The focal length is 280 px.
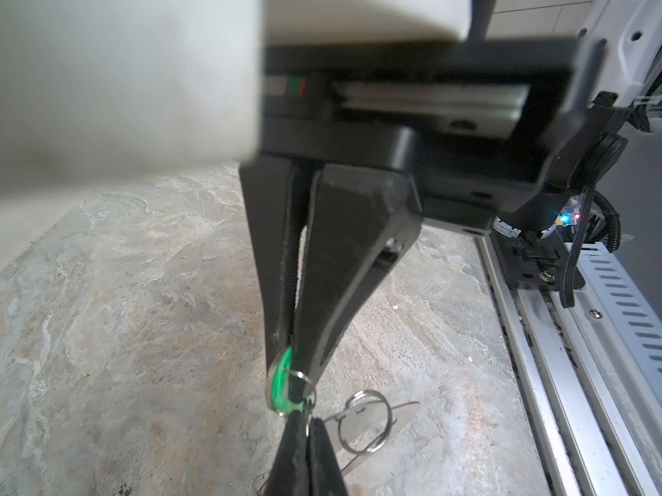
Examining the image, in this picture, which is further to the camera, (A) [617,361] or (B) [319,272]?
(A) [617,361]

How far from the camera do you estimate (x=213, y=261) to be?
1.263 ft

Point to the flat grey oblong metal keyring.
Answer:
[401, 411]

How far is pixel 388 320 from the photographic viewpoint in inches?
12.34

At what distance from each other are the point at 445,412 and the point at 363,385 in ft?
0.236

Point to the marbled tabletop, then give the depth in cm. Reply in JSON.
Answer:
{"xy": [87, 344], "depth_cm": 29.6}

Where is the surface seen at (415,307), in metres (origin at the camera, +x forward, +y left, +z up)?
(0.325, -0.092, -0.065)

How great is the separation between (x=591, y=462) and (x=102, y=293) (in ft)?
1.758

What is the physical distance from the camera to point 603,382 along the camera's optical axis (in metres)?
0.267

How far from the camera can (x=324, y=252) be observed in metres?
0.076

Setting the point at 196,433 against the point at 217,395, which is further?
the point at 217,395

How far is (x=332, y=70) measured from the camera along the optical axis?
2.98 inches

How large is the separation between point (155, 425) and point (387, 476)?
0.212m

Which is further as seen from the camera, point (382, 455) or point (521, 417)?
point (521, 417)

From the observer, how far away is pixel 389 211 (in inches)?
2.66

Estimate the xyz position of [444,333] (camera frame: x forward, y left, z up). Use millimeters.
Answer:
(303, -116, -85)

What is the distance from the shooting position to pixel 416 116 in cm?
7.2

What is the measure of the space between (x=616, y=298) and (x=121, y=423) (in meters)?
0.514

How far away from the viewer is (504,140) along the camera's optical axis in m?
0.070
